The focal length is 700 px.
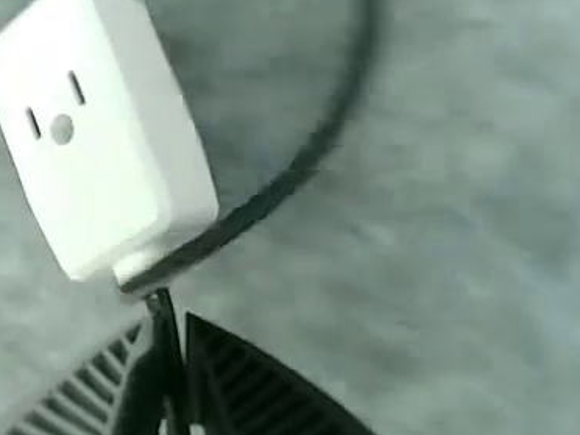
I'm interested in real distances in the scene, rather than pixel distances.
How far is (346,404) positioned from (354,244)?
36mm

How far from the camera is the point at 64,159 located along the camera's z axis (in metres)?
0.123

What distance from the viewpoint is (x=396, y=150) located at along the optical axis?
0.498ft

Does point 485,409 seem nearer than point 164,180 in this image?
No

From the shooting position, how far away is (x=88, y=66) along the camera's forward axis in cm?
11.9

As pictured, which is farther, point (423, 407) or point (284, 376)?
point (423, 407)

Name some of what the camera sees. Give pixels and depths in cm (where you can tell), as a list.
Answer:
- grey carpet (555, 236): 15.5 cm
- white outlet socket (97, 128): 11.9 cm
- black cord (346, 80)

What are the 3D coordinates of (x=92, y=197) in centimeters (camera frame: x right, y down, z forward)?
(-3.4, -0.4, 12.1)

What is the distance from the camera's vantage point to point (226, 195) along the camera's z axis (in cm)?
15.2

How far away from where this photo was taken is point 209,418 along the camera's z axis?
10.7 centimetres

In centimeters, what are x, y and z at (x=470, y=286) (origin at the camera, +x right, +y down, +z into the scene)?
(3.9, 1.5, 15.6)

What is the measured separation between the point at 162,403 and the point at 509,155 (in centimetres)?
8.8

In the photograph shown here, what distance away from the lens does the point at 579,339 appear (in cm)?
15.9

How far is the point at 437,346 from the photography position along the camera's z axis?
0.157 m

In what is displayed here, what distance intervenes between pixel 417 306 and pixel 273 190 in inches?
1.59

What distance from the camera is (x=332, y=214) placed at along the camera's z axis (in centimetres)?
15.3

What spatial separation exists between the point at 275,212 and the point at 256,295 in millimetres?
19
